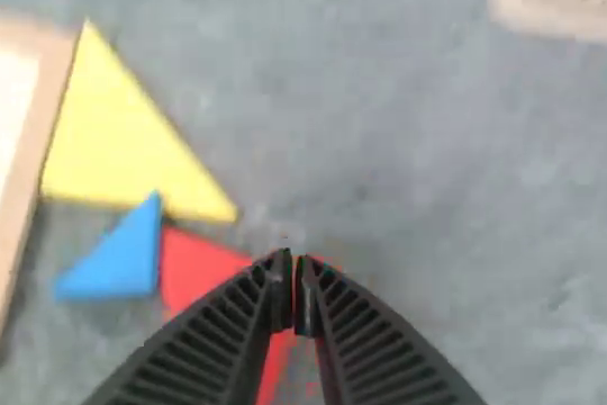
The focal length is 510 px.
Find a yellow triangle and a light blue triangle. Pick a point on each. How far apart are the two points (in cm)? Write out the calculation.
Yellow triangle: at (115, 151), depth ≈ 18.3 cm
Light blue triangle: at (119, 269), depth ≈ 16.3 cm
Gap in the image plane ≈ 4.0 cm
Depth gap = 18.3 - 16.3 = 2.0 cm
Distance = sqrt(gap in the image plane^2 + depth gap^2) = sqrt(4.0^2 + 2.0^2) = 4.5 cm
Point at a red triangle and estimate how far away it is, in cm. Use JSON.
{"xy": [184, 249], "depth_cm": 17.6}
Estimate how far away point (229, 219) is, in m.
0.191
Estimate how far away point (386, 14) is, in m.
0.253
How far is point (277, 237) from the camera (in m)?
0.202
